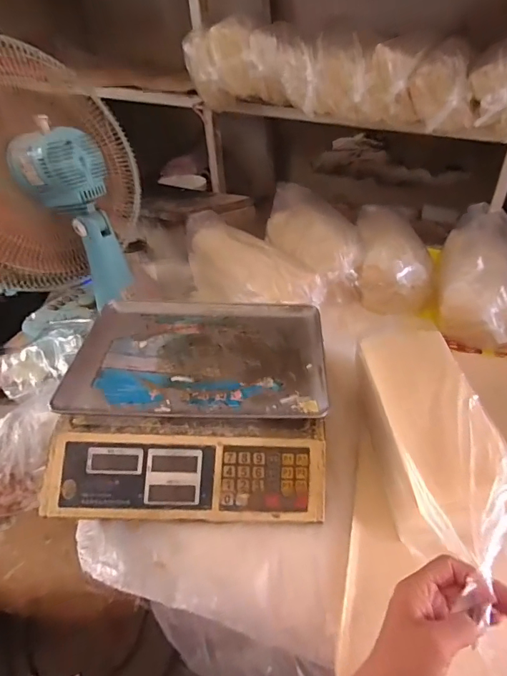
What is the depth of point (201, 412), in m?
0.529
